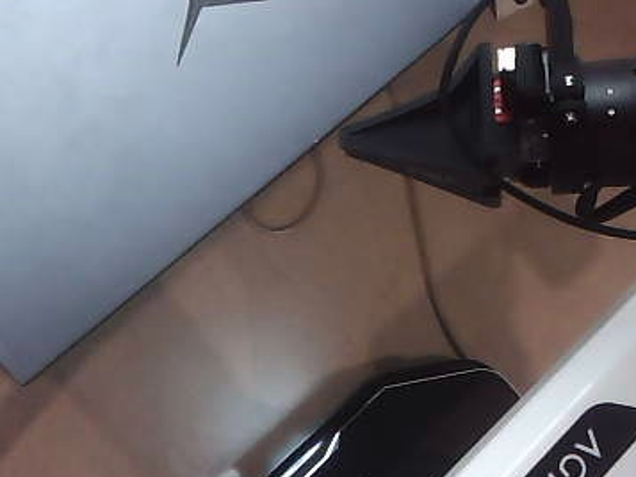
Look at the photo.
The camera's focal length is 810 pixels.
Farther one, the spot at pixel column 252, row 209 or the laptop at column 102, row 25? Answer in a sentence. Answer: Between the spot at pixel column 252, row 209 and the laptop at column 102, row 25, the one lying at greater depth is the spot at pixel column 252, row 209.
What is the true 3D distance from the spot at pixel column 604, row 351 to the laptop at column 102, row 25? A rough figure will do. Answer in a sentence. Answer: The distance separating the spot at pixel column 604, row 351 and the laptop at column 102, row 25 is roughly 12 inches.
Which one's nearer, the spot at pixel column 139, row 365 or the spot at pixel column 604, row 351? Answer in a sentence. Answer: Of the spot at pixel column 139, row 365 and the spot at pixel column 604, row 351, the camera is closer to the spot at pixel column 604, row 351.
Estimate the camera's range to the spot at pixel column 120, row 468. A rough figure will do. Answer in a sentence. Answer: The spot at pixel column 120, row 468 is at a depth of 43 inches.
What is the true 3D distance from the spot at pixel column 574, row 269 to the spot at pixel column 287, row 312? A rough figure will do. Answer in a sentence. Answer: A string stretched from the spot at pixel column 574, row 269 to the spot at pixel column 287, row 312 would measure 18 inches.
